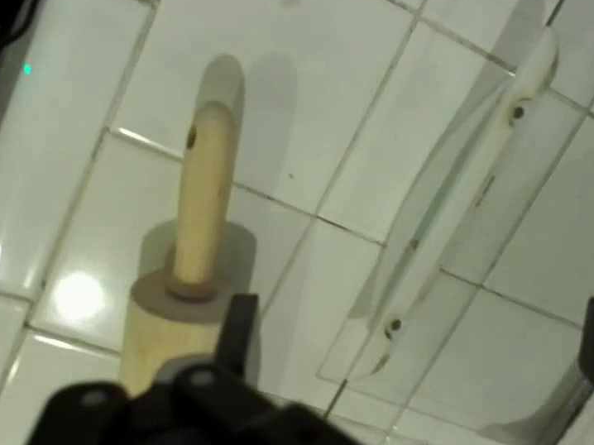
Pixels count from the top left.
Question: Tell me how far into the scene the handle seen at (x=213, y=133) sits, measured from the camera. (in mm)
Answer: Approx. 253 mm.

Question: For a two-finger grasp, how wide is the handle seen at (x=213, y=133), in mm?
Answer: Approx. 21 mm.

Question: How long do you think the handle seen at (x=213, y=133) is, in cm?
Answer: Approx. 9.0 cm.

